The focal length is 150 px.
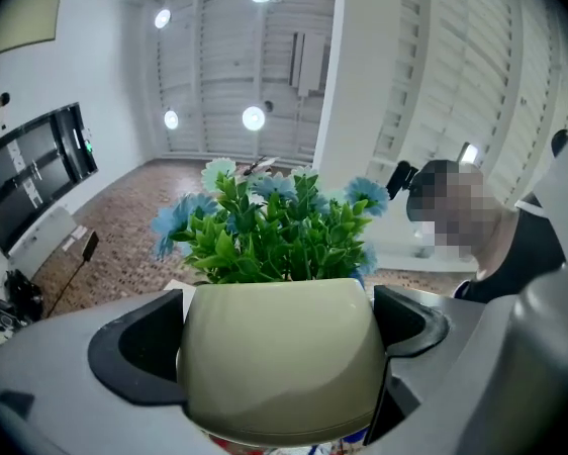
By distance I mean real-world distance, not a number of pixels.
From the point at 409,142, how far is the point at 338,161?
838 mm

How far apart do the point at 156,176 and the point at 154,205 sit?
61.68 inches

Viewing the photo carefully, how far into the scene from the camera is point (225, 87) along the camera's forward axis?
3283mm

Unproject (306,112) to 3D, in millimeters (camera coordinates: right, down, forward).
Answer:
(665, -3224, 3650)

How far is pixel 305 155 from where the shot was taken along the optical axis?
14.810 feet

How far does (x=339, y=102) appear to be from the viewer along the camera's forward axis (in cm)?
86.9

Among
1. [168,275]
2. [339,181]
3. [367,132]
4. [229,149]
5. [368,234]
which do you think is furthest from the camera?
[229,149]

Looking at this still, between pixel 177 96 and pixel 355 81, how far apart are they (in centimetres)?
578.5

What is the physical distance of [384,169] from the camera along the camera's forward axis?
4.957ft

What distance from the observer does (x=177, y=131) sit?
4188 mm

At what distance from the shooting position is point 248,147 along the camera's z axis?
176.59 inches

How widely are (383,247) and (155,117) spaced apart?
23.828 ft

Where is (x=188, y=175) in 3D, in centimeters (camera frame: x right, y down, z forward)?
(-244.7, -131.0, 340.1)

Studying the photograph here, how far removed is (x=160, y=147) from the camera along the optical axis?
4183 mm

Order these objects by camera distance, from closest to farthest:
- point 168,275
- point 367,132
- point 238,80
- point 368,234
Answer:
1. point 367,132
2. point 168,275
3. point 368,234
4. point 238,80

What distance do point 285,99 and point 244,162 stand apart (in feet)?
7.20

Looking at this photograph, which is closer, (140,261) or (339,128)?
(339,128)

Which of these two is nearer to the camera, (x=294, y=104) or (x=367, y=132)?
(x=367, y=132)

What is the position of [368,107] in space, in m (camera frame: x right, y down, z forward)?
(0.629, -0.865, 0.856)

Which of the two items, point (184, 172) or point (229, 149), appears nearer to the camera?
point (184, 172)

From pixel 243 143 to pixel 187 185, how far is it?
2.42 meters

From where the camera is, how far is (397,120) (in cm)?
115.7

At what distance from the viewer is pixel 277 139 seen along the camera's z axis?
4266 mm
